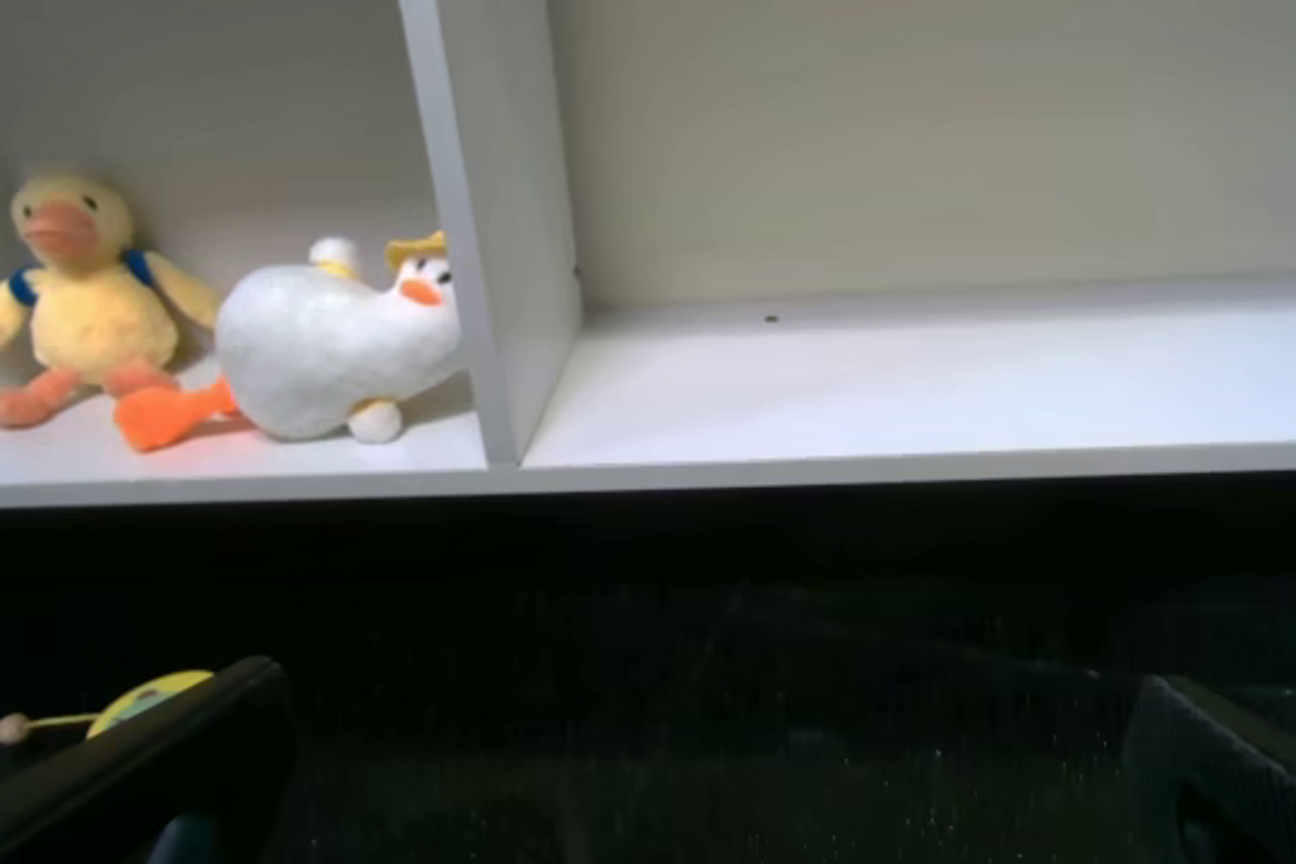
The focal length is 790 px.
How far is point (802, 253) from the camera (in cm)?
47.4
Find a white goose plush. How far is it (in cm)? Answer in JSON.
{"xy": [327, 349], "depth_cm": 32.9}
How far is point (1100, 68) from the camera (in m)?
0.425
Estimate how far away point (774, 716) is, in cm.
30.9
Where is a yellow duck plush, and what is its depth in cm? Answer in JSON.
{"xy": [66, 301], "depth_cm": 40.4}
